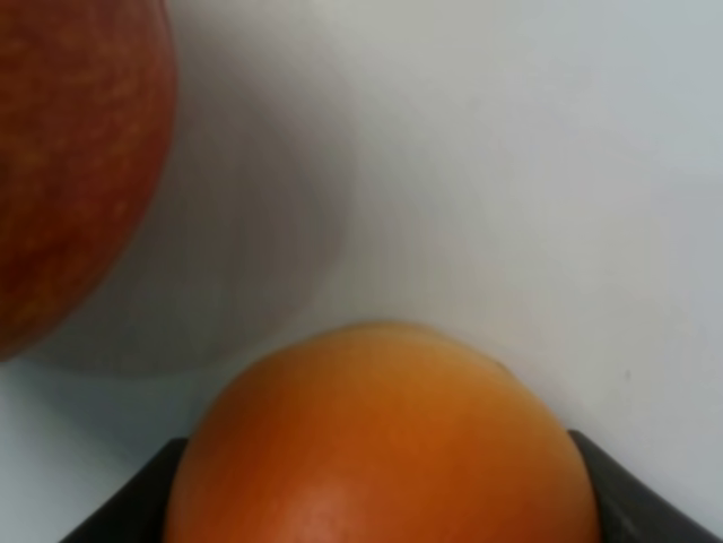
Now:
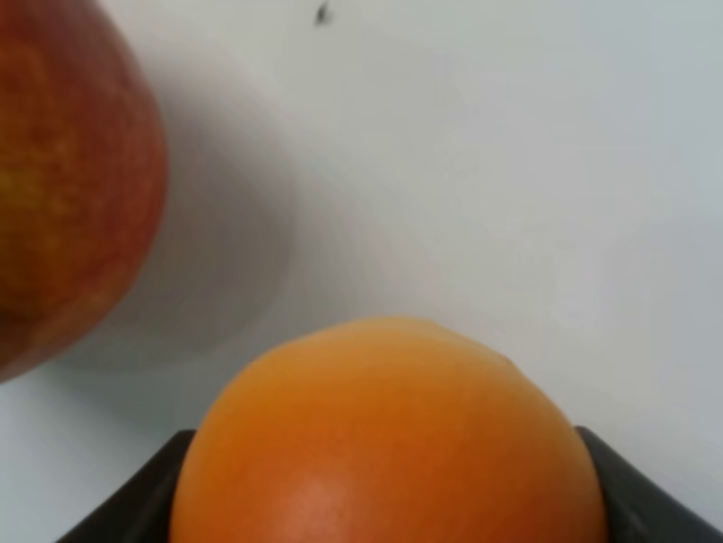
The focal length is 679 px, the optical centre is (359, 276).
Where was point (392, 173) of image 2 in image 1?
[509, 133]
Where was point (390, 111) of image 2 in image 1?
[521, 37]
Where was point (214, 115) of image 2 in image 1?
[254, 15]
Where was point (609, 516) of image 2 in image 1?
on the gripper
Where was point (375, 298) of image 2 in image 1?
[455, 309]
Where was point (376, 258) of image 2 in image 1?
[465, 254]
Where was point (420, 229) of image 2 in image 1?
[537, 219]
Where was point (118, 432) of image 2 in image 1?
[81, 444]
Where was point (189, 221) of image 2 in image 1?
[203, 169]
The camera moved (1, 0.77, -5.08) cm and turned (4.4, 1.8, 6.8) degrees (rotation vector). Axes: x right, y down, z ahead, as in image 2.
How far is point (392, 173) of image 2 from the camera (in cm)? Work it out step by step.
In image 1: (509, 133)
Lens distortion: small
With the camera's turn undone = (509, 133) rotated by (-4.4, -1.8, -6.8) degrees = (470, 172)
Shift in x = 470 − 392 = 78 px
Pixels from centre = 470 − 359 = 111 px
Depth = (focal length × move right − pixels from centre × move ahead) / shift = (679 × 1 − 111 × (-5.08)) / 78 = (679 − (-563.88)) / 78 = 1242.88 / 78 = 15.9 cm
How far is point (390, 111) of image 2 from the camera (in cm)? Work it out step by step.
In image 1: (521, 37)
Lens distortion: small
With the camera's turn undone = (521, 37) rotated by (-4.4, -1.8, -6.8) degrees = (470, 80)
Shift in x = 470 − 390 = 80 px
Pixels from centre = 470 − 359 = 111 px
Depth = (focal length × move right − pixels from centre × move ahead) / shift = (679 × 1 − 111 × (-5.08)) / 80 = (679 − (-563.88)) / 80 = 1242.88 / 80 = 15.5 cm
